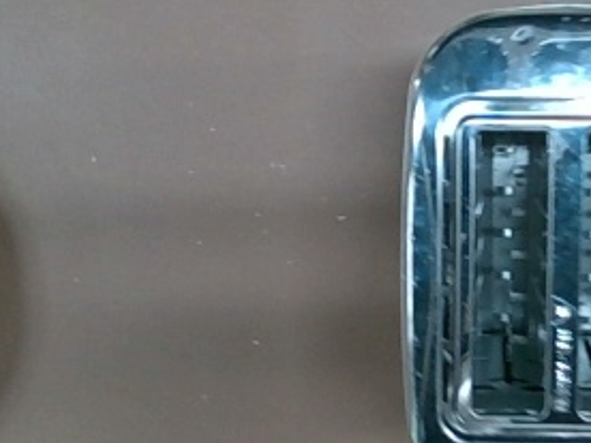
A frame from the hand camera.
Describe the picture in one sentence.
A shiny silver toaster, seen from above and partly cut off at the right edge, sits on a plain brownish surface with a few pale specks.

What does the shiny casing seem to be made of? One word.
Metal

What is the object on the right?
A shiny toaster

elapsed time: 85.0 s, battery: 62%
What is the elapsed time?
85.0 s

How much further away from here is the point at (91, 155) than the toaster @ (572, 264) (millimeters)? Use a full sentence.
Measured from the camera, the point at (91, 155) sits behind the toaster @ (572, 264) by 244 mm.

